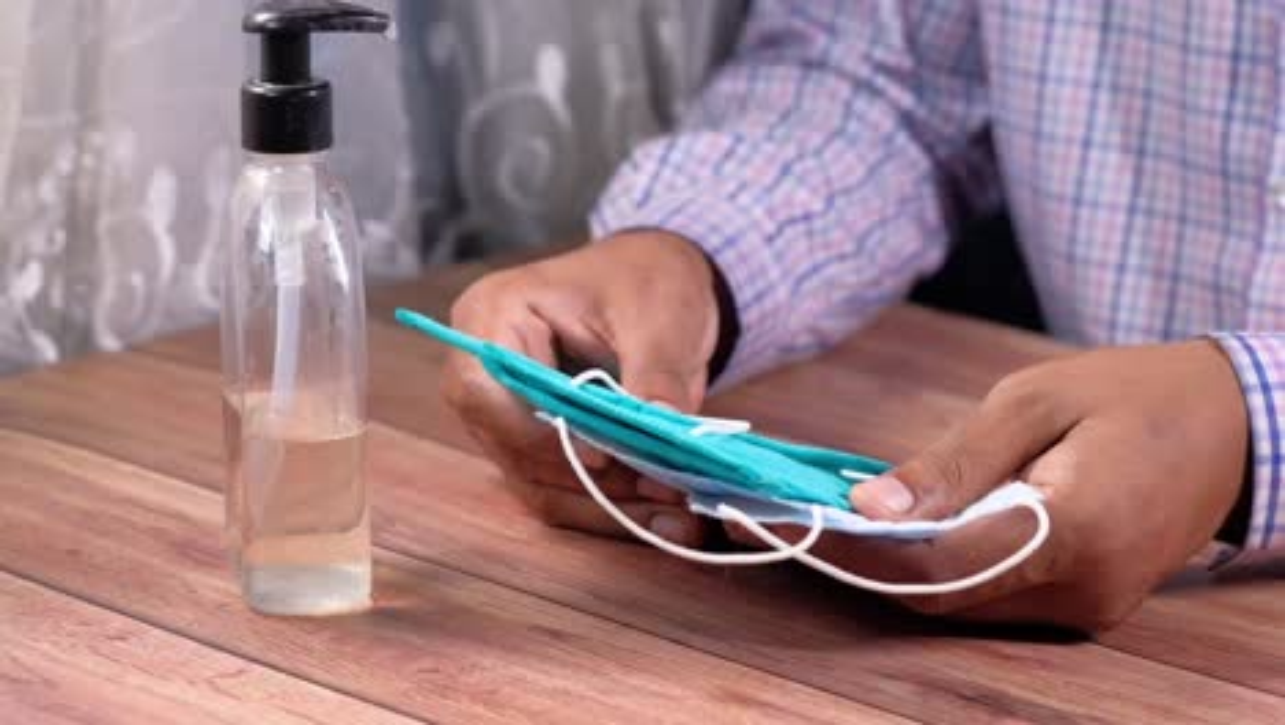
- Distance from camera: which is greater, the clear plastic bottle located at (295, 391) or the point at (550, 78)?
- the point at (550, 78)
- Compute the depth of the teal face mask located at (720, 465) in camera coordinates. I need it in millimeters.
- 948 millimeters
- the camera and the point at (80, 275) less than 2000 millimeters apart? Reply YES or NO.
- YES
- Say the depth of the point at (951, 569). I need it in millimeters.
- 954 millimeters
